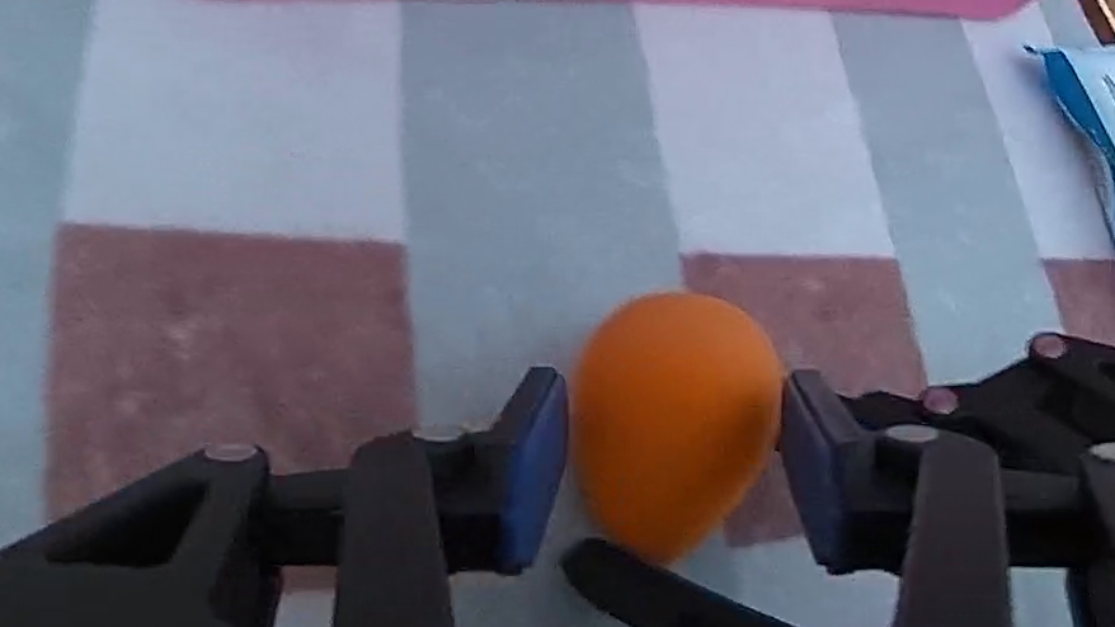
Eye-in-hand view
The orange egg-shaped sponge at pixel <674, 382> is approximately 4 cm in width.
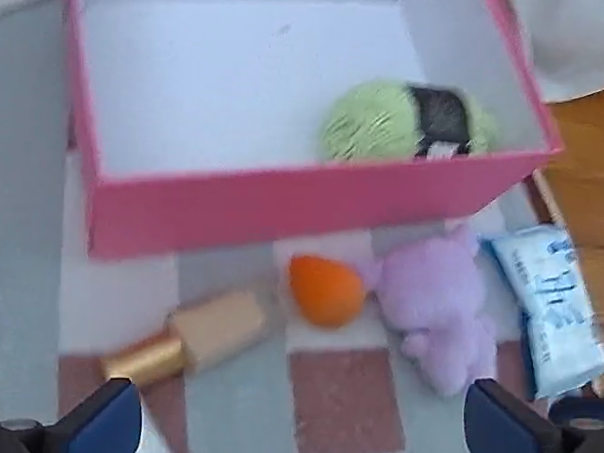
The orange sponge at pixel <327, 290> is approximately 5 cm in width.
